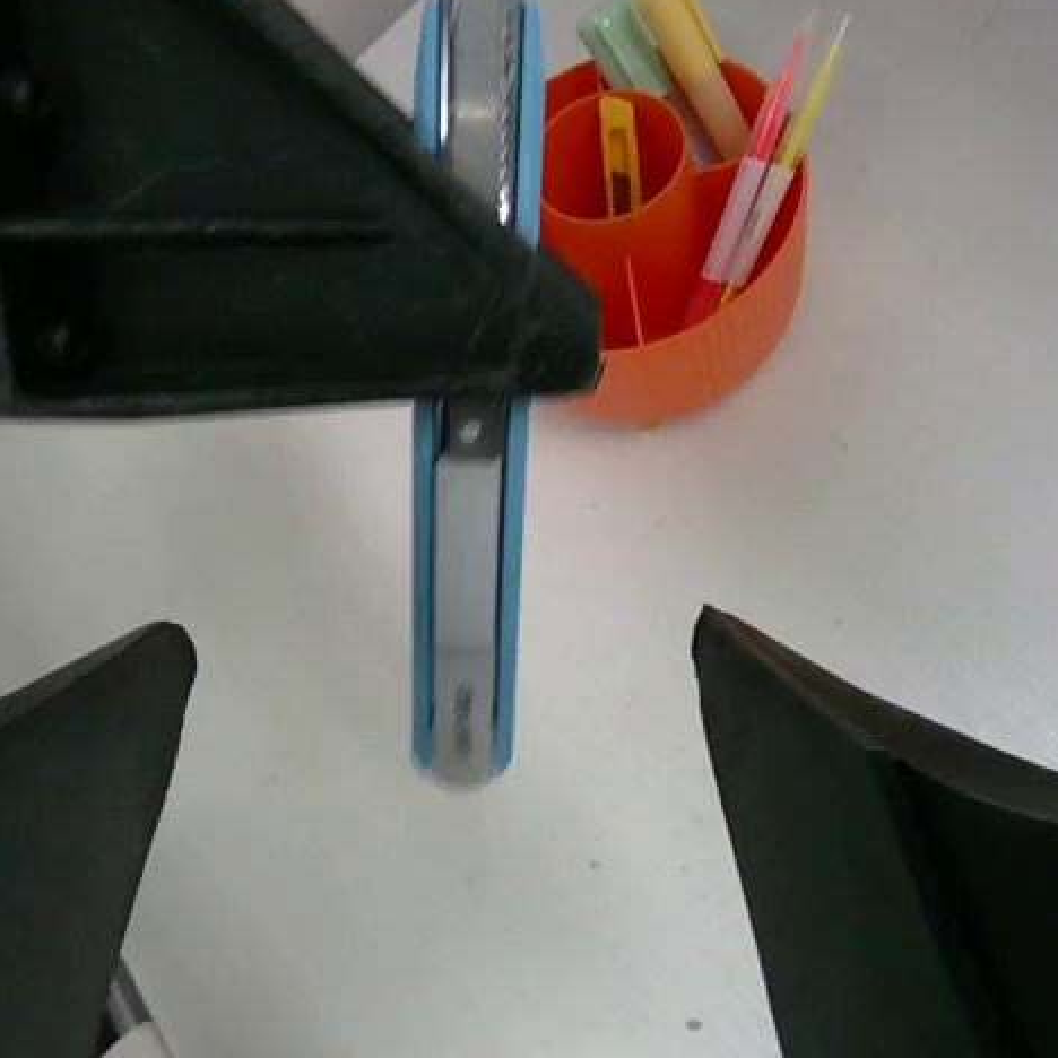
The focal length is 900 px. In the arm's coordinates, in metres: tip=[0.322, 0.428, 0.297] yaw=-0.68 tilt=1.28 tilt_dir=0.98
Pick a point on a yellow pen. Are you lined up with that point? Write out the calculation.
Yellow pen: pixel (672, 12)
Where the gripper would land if lowered vertically: (454, 646)
Offset right in the image ≈ 0.051 m
Offset up in the image ≈ 0.275 m
Image right, in the arm's axes = (cos(yaw), sin(yaw)) = (cos(-0.68), sin(-0.68)) = (0.778, -0.629)
Image up, in the arm's axes = (-sin(yaw), cos(yaw)) = (0.629, 0.778)
Move = offset right · image right + offset up · image up = 0.051 · (0.778, -0.629) + 0.275 · (0.629, 0.778) = (0.213, 0.182) m
Target = tip + move = (0.322, 0.428) + (0.213, 0.182) = (0.535, 0.610) m
Distance to move = √(0.213² + 0.182²) = 0.280 m
Lined up (within 0.02 m)? 0.280 ≥ 0.02, so no
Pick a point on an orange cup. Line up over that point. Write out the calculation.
Orange cup: pixel (665, 369)
Where the gripper would land if lowered vertically: (454, 646)
Offset right in the image ≈ 0.029 m
Offset up in the image ≈ 0.156 m
Image right, in the arm's axes = (cos(yaw), sin(yaw)) = (cos(-0.68), sin(-0.68)) = (0.778, -0.629)
Image up, in the arm's axes = (-sin(yaw), cos(yaw)) = (0.629, 0.778)
Move = offset right · image right + offset up · image up = 0.029 · (0.778, -0.629) + 0.156 · (0.629, 0.778) = (0.121, 0.103) m
Target = tip + move = (0.322, 0.428) + (0.121, 0.103) = (0.443, 0.531) m
Distance to move = √(0.121² + 0.103²) = 0.159 m
Lined up already (within 0.02 m)? 0.159 ≥ 0.02, so no
